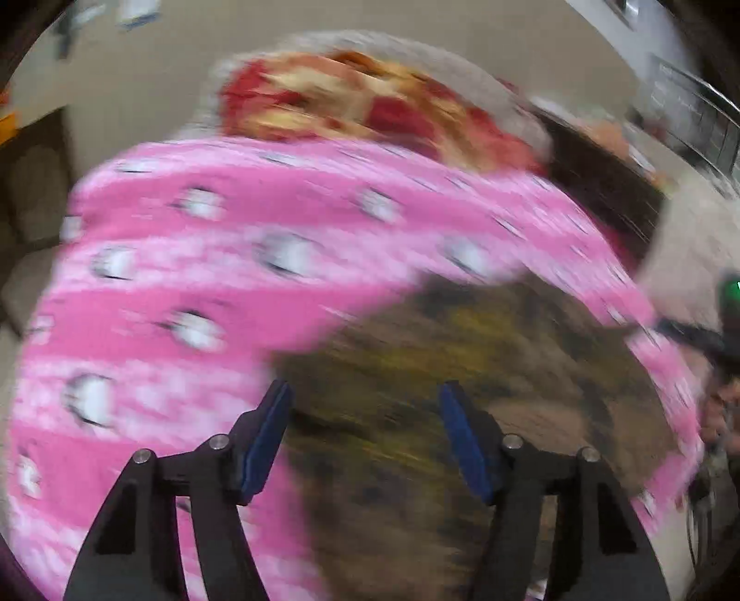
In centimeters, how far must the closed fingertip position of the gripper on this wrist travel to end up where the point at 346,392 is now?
6.1

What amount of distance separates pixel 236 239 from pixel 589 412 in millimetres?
392

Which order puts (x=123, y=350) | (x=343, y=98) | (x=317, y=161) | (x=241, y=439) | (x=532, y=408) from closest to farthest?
(x=241, y=439), (x=123, y=350), (x=532, y=408), (x=317, y=161), (x=343, y=98)

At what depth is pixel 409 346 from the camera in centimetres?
22.2

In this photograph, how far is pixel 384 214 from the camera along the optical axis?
28.9 cm

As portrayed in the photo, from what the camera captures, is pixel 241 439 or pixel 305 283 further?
pixel 305 283

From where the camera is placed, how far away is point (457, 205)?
32.3 cm

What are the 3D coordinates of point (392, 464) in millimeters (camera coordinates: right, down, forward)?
(17, 99, 161)

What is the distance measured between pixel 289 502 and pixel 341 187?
28.6 centimetres

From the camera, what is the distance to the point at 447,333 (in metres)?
0.236

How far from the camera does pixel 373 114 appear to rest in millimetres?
607

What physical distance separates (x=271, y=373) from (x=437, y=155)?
731mm

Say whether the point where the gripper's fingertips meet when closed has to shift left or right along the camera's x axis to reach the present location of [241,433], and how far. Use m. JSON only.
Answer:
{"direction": "left", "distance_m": 0.039}

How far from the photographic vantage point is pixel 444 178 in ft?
1.387

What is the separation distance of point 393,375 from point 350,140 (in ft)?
1.261

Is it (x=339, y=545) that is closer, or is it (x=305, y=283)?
(x=339, y=545)

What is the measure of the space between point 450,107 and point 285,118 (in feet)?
1.868

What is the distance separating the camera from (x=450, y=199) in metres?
0.328

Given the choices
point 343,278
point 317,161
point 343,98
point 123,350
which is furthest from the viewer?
point 343,98

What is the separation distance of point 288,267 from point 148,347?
5.60 inches

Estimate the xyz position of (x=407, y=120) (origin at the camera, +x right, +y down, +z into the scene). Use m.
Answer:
(0.111, -0.506, 0.636)

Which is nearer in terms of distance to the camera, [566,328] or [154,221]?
[154,221]

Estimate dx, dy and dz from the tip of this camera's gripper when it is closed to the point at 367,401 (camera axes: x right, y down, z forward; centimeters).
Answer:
(0.2, 2.8, 5.3)

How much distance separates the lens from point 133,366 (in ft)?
0.519

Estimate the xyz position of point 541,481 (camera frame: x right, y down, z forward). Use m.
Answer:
(0.048, 0.047, 0.056)

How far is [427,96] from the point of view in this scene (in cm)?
65.1

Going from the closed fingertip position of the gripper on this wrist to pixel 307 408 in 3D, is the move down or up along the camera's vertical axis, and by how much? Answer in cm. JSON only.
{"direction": "down", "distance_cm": 3.0}
